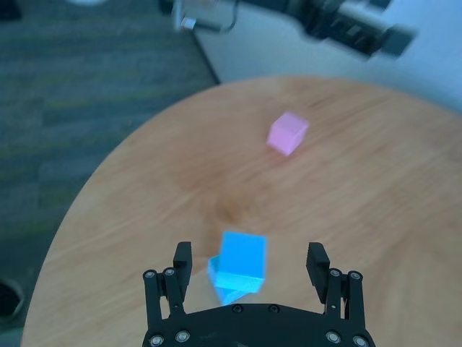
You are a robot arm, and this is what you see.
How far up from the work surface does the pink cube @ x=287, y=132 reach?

Its top is 3.1 cm up.

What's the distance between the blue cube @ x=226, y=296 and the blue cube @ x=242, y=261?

4.4 cm

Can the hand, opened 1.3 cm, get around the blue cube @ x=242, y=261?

no

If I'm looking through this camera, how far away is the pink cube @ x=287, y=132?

I'd estimate 30.8 cm.

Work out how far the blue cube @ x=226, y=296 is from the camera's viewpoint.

Estimated at 21.0 cm.

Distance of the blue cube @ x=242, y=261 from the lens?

It's roughly 18.5 cm from the lens.

